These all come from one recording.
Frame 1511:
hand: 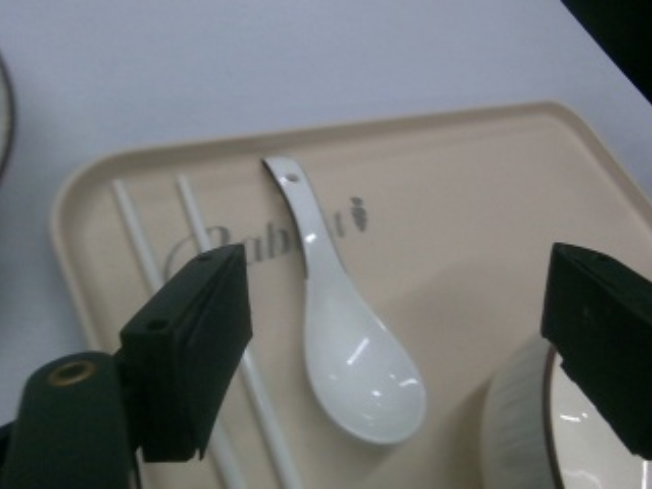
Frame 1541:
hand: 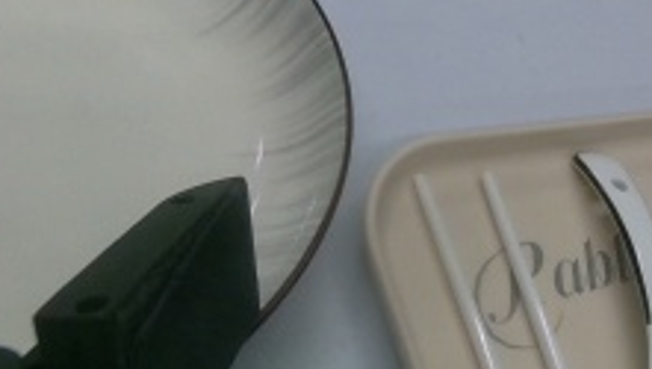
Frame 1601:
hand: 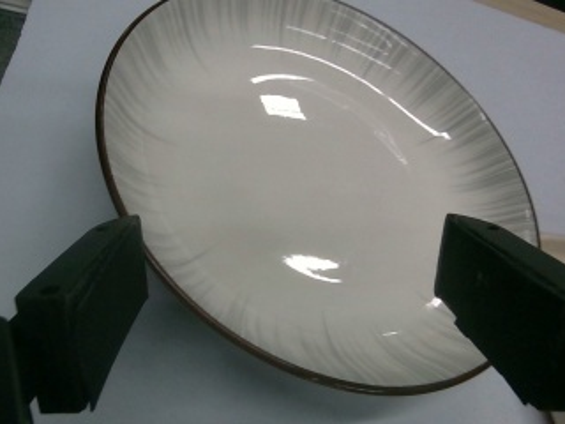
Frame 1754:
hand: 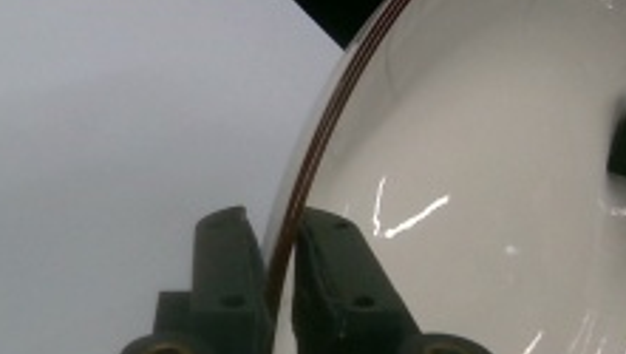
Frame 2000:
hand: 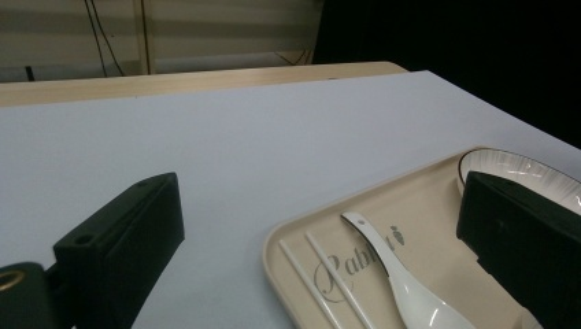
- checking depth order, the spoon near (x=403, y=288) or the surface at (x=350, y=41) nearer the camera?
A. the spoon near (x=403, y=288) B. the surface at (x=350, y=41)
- A
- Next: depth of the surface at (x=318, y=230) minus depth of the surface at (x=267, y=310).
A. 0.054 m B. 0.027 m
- A
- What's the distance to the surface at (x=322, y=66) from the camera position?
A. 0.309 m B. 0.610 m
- B
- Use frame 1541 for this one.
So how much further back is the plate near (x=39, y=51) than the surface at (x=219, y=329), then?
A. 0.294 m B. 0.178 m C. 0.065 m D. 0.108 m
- D
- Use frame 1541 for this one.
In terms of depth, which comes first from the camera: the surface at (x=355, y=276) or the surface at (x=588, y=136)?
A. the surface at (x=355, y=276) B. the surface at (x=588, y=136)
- A
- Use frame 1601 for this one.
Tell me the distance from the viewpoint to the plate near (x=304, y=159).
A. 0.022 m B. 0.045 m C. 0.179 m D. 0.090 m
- C
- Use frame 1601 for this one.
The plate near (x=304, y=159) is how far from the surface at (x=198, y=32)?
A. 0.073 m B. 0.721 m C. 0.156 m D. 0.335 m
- A
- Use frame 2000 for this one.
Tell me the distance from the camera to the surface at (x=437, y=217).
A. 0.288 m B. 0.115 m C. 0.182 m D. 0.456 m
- A
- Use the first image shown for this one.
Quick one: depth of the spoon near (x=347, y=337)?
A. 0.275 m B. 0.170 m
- B
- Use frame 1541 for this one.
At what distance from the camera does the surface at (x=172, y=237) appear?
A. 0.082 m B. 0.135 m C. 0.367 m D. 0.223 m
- A
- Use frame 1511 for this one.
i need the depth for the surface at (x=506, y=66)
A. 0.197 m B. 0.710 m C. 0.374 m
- C
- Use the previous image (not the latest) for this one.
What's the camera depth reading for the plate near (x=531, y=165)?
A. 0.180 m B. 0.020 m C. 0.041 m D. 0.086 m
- A
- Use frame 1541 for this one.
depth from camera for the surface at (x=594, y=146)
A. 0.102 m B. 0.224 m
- B
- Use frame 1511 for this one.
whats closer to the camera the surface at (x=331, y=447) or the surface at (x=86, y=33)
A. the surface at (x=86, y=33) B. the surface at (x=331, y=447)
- B
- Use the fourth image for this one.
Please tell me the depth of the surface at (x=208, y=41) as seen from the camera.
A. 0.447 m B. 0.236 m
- A
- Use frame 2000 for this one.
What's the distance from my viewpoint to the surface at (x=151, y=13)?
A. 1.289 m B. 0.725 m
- A
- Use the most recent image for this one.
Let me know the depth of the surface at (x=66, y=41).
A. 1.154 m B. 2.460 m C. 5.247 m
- A
